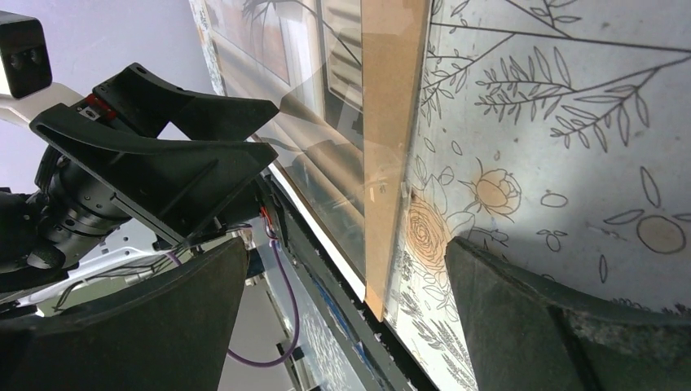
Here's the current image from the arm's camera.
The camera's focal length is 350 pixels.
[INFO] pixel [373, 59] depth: 0.151 m
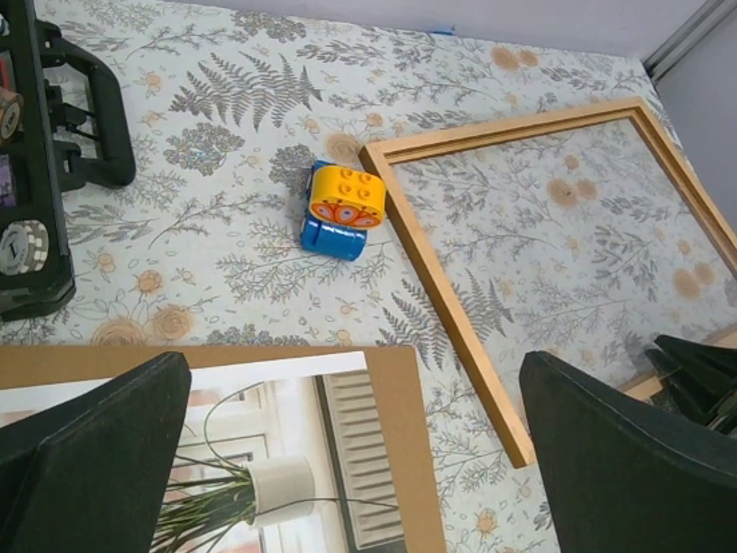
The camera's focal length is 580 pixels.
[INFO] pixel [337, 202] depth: 0.470 m
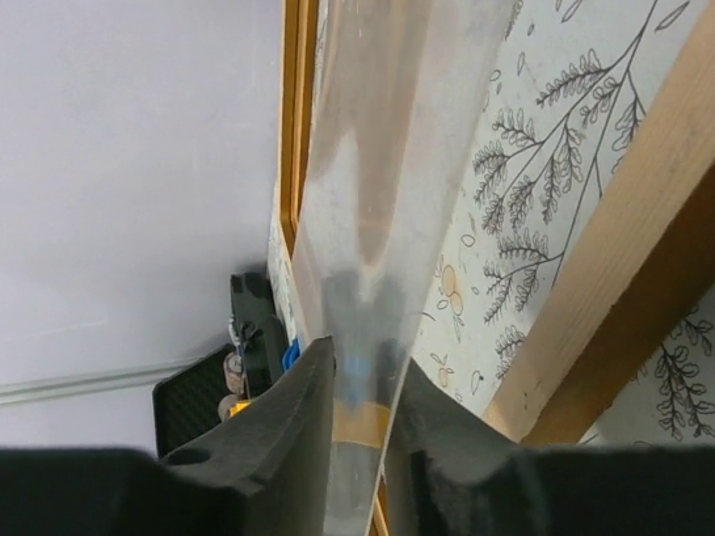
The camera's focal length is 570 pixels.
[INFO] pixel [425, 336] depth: 0.244 m
